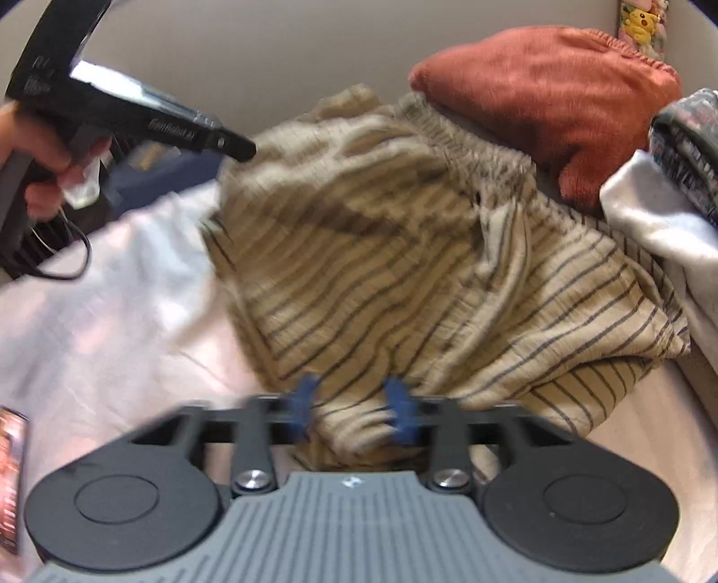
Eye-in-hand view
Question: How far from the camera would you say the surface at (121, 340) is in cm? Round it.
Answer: 23cm

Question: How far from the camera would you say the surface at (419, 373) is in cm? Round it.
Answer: 15cm

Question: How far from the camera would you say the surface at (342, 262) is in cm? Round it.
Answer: 18cm

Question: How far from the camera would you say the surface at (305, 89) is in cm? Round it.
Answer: 95cm

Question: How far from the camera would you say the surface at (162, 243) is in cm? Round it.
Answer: 29cm

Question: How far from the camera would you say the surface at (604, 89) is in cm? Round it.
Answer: 17cm

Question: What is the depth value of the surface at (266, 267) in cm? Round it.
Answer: 19cm

